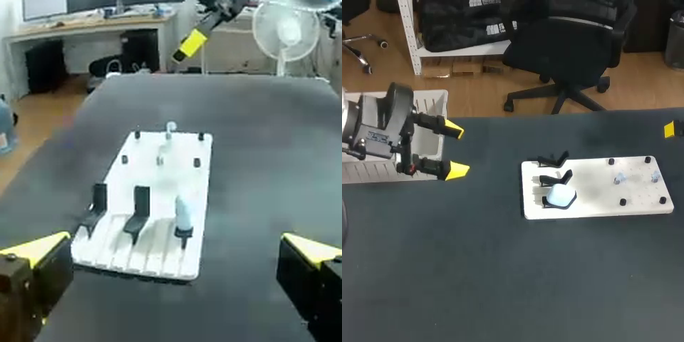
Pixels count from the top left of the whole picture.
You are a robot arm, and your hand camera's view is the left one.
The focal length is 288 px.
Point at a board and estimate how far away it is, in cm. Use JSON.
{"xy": [158, 171], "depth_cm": 44.8}
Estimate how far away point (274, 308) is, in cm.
24.1
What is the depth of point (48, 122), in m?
2.287
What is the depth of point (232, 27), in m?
2.297
